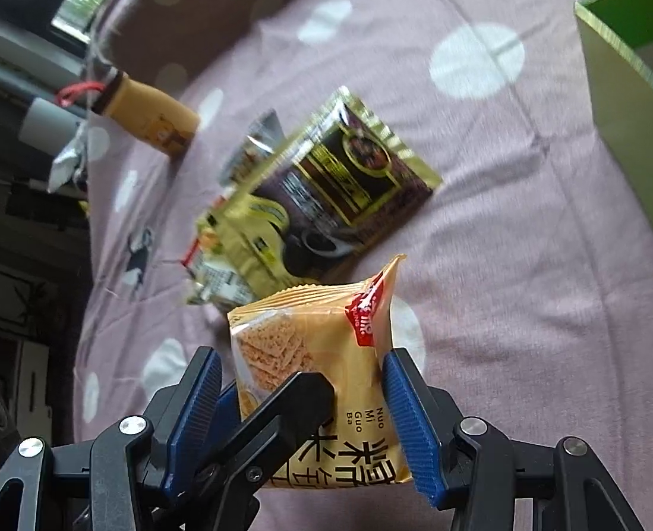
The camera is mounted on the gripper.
Q1. what depth is the surface at (421,223) at
Give it in cm. Digits only.
A1. 18.9

Q2. what depth is the surface at (92,420) at
Give it in cm. Digits only.
A2. 36.7

Q3. what depth is the surface at (159,338) at
Give it in cm. Digits only.
A3. 31.8

